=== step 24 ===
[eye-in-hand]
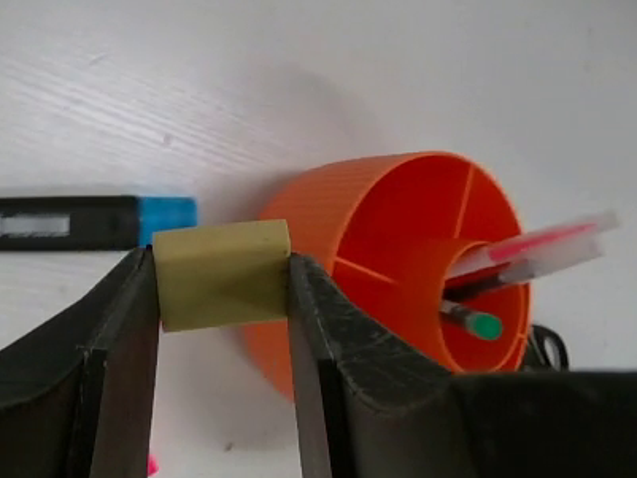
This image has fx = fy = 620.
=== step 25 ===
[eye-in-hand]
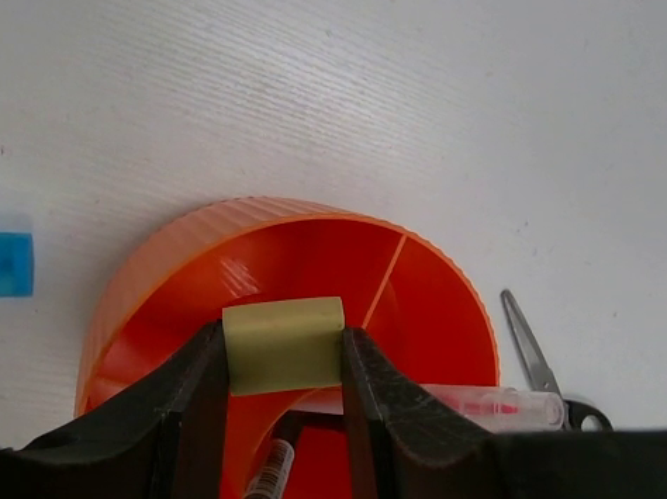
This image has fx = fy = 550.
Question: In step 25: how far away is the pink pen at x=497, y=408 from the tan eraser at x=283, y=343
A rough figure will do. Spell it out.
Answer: two inches

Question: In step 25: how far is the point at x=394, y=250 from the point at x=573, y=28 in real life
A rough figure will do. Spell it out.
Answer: eight inches

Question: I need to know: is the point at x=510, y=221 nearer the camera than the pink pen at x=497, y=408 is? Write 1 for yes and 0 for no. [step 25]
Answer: 0

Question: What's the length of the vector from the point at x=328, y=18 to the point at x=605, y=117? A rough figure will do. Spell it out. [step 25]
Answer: seven inches

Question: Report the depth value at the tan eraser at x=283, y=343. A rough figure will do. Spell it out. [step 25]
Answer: five inches

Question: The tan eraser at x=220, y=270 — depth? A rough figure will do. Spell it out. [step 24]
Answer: six inches

